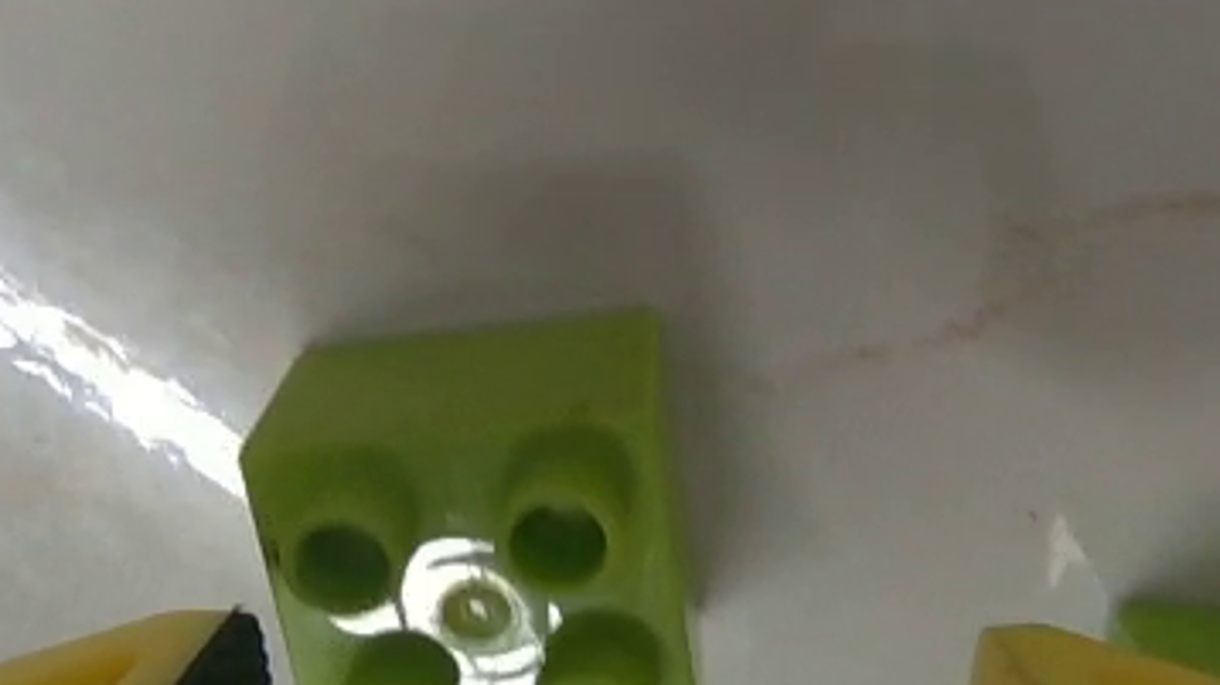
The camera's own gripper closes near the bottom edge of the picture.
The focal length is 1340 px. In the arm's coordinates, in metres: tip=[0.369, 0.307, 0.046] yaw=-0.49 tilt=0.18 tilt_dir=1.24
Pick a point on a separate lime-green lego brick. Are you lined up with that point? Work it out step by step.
Separate lime-green lego brick: pixel (461, 495)
Where the gripper would land: (618, 613)
Error right in the image ≈ -0.012 m
Error up in the image ≈ 0.007 m
Image right, in the arm's axes = (cos(yaw), sin(yaw)) = (cos(-0.49), sin(-0.49)) = (0.882, -0.471)
Image up, in the arm's axes = (-sin(yaw), cos(yaw)) = (0.471, 0.882)
Move = error right × image right + error up × image up = -0.012 × (0.882, -0.471) + 0.007 × (0.471, 0.882) = (-0.007, 0.012) m
New position = tip + move = (0.369, 0.307) + (-0.007, 0.012) = (0.362, 0.319) m
Length of the move = √((-0.007)² + 0.012²) = 0.014 m
Lined up (within 0.02 m)? 0.014 < 0.02, so yes
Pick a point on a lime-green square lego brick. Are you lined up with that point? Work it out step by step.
Lime-green square lego brick: pixel (434, 403)
Where the gripper would land: (618, 613)
Error right in the image ≈ -0.015 m
Error up in the image ≈ 0.013 m
Image right, in the arm's axes = (cos(yaw), sin(yaw)) = (cos(-0.49), sin(-0.49)) = (0.882, -0.471)
Image up, in the arm's axes = (-sin(yaw), cos(yaw)) = (0.471, 0.882)
Move = error right × image right + error up × image up = -0.015 × (0.882, -0.471) + 0.013 × (0.471, 0.882) = (-0.007, 0.019) m
New position = tip + move = (0.369, 0.307) + (-0.007, 0.019) = (0.362, 0.326) m
Length of the move = √((-0.007)² + 0.019²) = 0.02025 m
Lined up (within 0.02 m)? 0.02025 ≥ 0.02, so no
